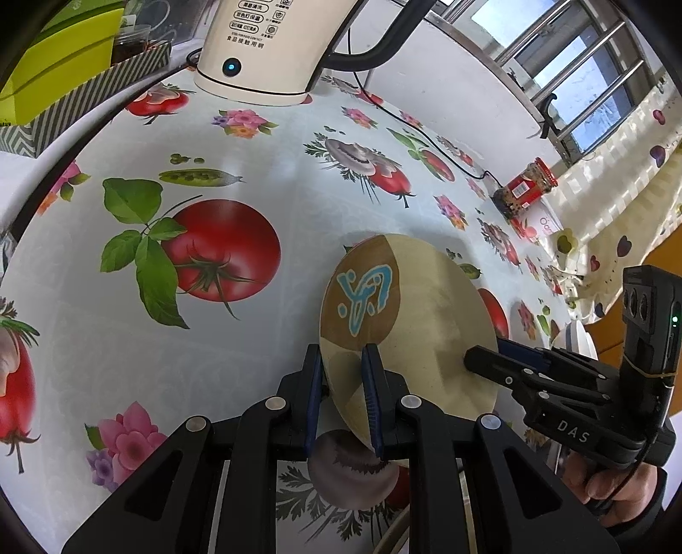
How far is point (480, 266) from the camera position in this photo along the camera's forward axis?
0.864 feet

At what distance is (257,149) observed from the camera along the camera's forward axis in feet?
0.588

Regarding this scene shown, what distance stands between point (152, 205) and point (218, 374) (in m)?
0.104

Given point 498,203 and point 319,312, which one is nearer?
point 319,312

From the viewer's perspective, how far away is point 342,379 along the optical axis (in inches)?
4.68

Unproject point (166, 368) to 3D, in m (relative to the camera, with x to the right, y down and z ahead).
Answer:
(-0.076, 0.036, 0.094)

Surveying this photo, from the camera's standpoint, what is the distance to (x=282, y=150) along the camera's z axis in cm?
19.3

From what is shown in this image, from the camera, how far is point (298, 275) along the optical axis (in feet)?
0.484

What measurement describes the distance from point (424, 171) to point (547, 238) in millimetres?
532

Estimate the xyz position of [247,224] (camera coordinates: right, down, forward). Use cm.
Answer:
(-5.5, -3.7, 14.6)

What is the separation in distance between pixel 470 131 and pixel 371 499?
65.3 centimetres

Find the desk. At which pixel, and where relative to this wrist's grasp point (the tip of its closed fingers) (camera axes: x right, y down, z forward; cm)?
(256, 141), offset (-6.7, -15.3, 5.2)

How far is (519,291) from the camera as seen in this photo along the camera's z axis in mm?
301

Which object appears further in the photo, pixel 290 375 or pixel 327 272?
pixel 327 272

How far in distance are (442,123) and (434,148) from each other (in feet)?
0.489

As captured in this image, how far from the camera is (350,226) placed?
18.7cm

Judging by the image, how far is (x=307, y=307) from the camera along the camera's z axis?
0.466 feet

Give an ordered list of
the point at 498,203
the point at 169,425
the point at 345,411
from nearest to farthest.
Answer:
1. the point at 169,425
2. the point at 345,411
3. the point at 498,203
